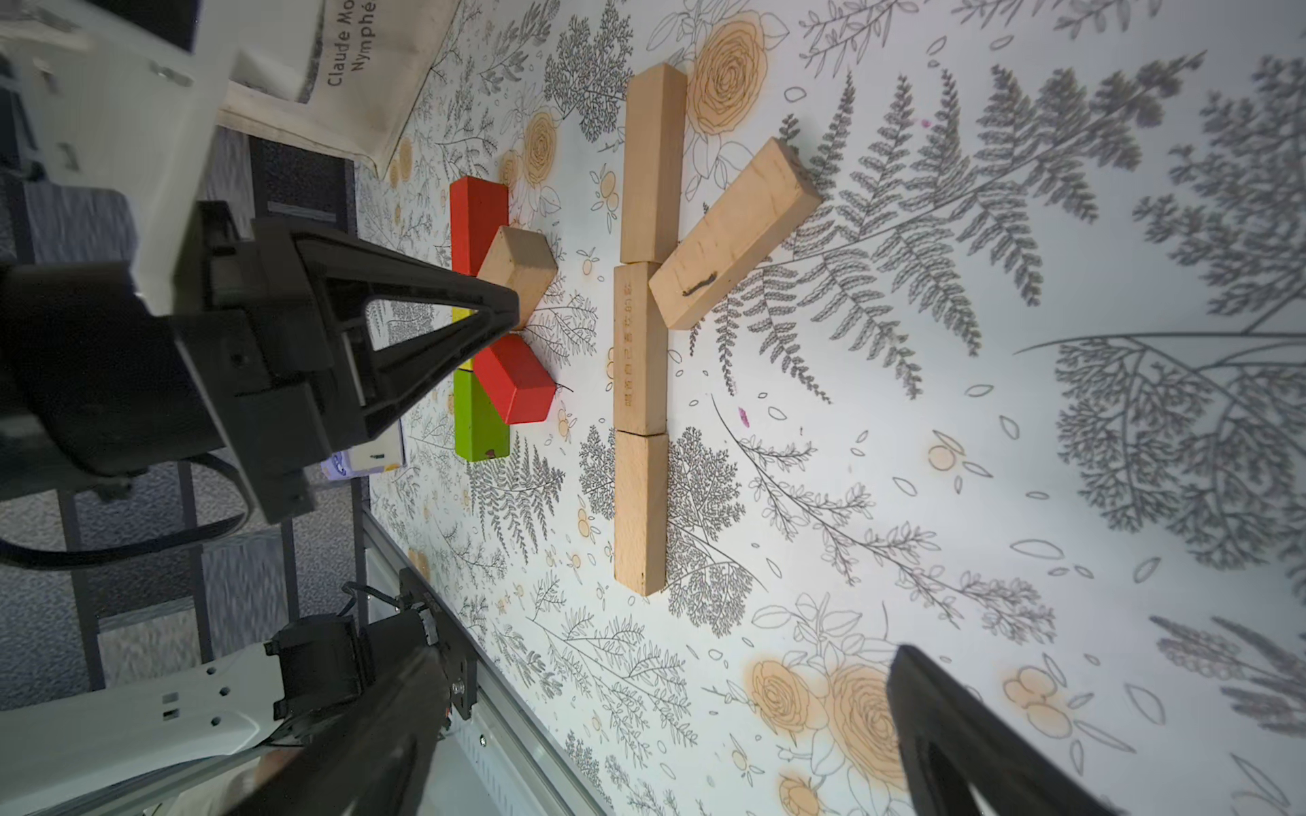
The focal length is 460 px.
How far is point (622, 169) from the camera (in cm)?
23.3
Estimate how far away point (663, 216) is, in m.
0.204
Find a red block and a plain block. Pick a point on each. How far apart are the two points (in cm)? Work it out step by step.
Red block: at (519, 386), depth ≈ 27.9 cm
Plain block: at (768, 202), depth ≈ 15.9 cm
Difference in the image plane ≈ 13.5 cm
Depth difference = 27.9 − 15.9 = 12.0 cm
Straight-line distance = √(difference in the image plane² + depth difference²) = √(13.5² + 12.0²) = 18.1 cm
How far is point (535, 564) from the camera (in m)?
0.333
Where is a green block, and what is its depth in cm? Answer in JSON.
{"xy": [483, 437], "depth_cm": 33.0}
